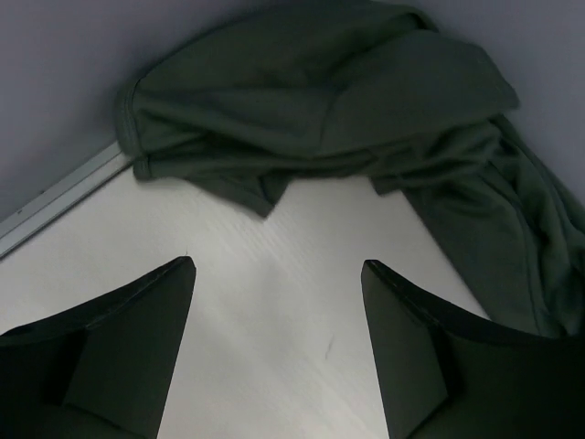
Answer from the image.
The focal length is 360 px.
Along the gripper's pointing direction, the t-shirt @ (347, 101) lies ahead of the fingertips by 126 mm.
